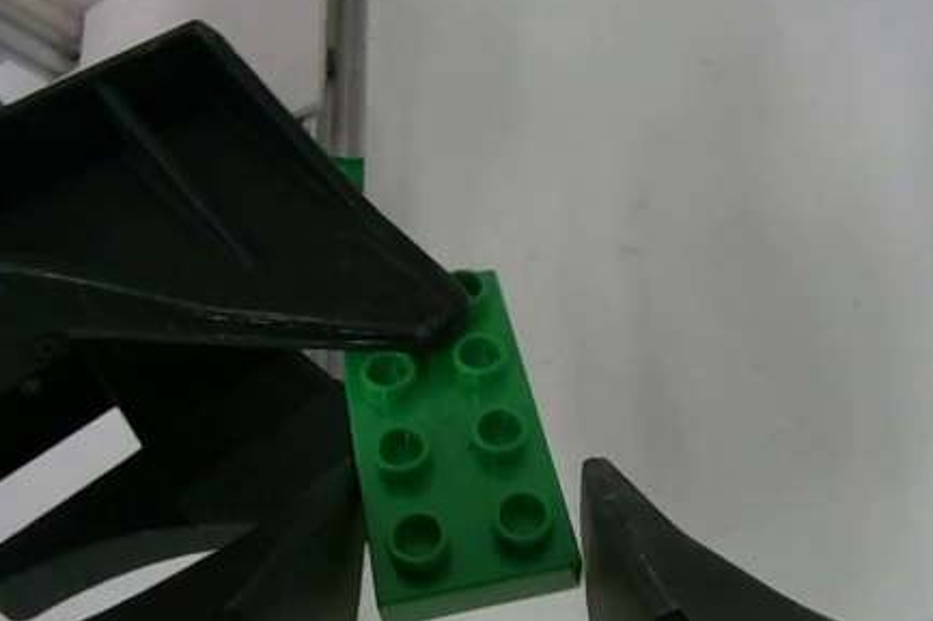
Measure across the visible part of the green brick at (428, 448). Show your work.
Actual span ≈ 3.0 cm
Opposite edges: (358, 464), (539, 424)
Span in the image = √((539 - 358)² + (464 - 424)²) = 185 px
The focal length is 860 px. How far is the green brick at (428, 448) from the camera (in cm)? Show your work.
Depth = focal length · actual span / span in the image = 860 · 3.0 / 185 = 13.9 cm
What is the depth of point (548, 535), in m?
0.13
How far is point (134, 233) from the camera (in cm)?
15.2
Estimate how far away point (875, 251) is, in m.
0.34
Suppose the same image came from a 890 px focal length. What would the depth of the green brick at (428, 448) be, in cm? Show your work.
Depth = focal length · actual span / span in the image = 890 · 3.0 / 185 = 14.4 cm
